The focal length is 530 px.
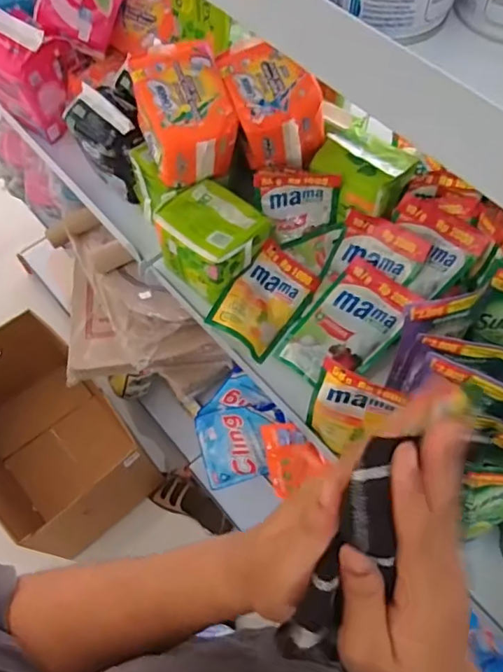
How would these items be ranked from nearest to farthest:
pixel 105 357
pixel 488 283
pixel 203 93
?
pixel 488 283 < pixel 203 93 < pixel 105 357

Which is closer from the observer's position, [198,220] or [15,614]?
[15,614]

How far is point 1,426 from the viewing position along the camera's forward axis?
4.588 ft

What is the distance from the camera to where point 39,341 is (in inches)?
54.79

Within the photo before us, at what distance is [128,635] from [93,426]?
4.041 ft

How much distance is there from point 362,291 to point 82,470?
3.850ft

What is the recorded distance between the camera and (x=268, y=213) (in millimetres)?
604

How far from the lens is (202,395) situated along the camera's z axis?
934 millimetres

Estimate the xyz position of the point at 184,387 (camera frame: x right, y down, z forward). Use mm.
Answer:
(-119, 91, 927)

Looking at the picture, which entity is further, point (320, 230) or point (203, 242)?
point (320, 230)

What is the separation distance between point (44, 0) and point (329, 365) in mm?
562

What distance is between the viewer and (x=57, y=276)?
1.675m

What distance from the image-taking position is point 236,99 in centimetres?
54.0

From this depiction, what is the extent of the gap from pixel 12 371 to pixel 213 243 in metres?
1.030

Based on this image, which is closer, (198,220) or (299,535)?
(299,535)

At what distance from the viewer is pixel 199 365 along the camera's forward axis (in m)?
0.922

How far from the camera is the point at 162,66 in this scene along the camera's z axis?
539 mm

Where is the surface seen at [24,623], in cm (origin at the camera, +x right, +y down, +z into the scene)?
(-14.3, 18.1, 32.1)

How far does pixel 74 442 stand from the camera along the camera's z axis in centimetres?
147.8

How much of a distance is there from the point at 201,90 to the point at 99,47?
9.35 inches

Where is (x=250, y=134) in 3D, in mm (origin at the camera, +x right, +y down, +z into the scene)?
(-1, -204, 546)

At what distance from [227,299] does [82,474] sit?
1.101 meters

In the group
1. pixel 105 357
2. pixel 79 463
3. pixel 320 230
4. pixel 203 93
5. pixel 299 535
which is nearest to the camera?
pixel 299 535
